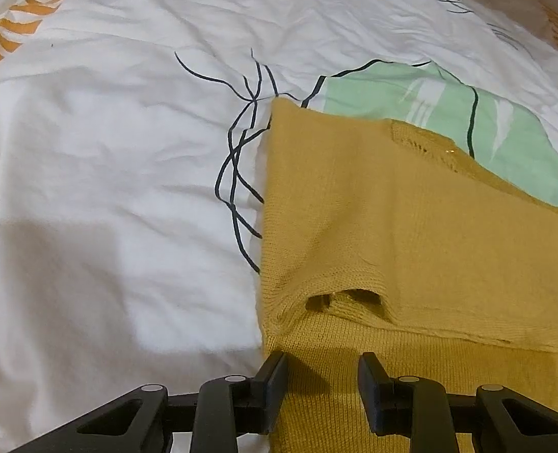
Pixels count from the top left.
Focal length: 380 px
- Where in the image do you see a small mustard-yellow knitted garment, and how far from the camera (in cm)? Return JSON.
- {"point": [456, 252], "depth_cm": 17.5}
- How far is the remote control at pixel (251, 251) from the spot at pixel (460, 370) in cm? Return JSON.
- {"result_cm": null}
